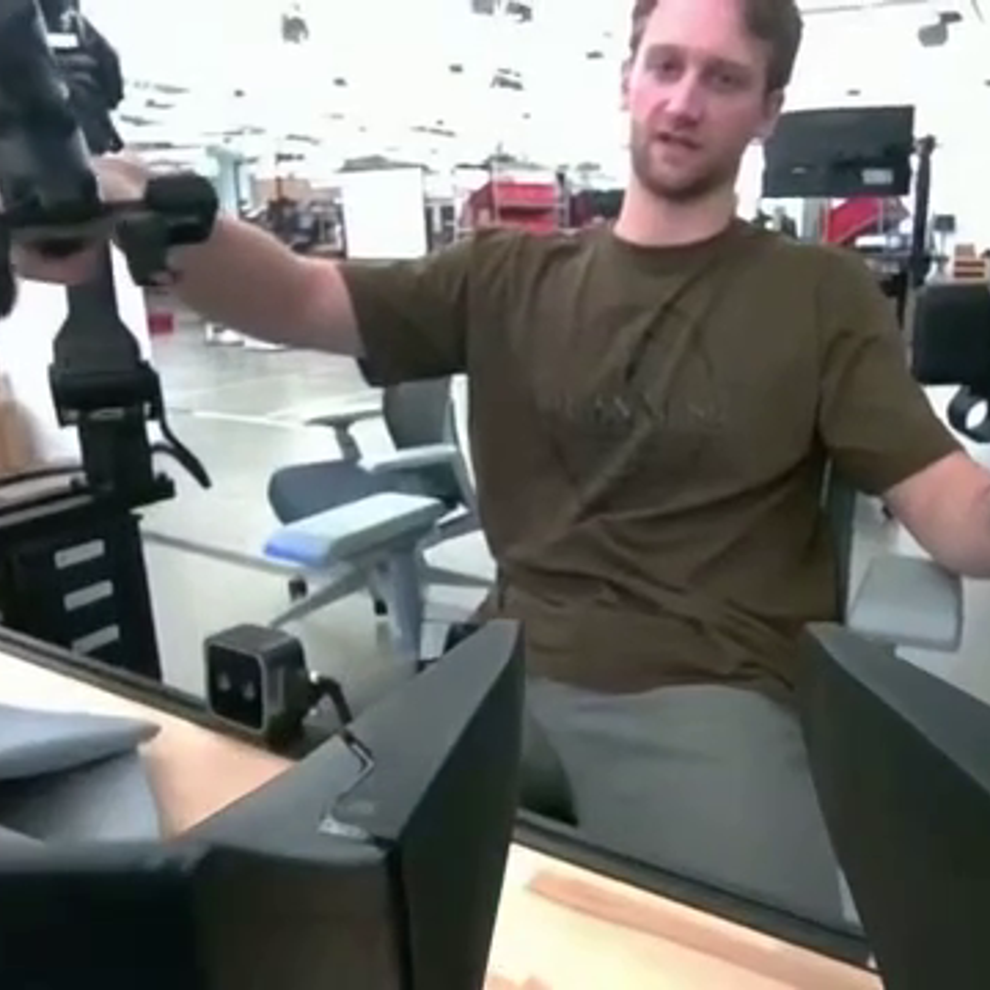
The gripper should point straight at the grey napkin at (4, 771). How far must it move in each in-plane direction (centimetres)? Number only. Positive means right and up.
[-24.9, -17.2]
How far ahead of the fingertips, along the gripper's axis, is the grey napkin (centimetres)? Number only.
20.6
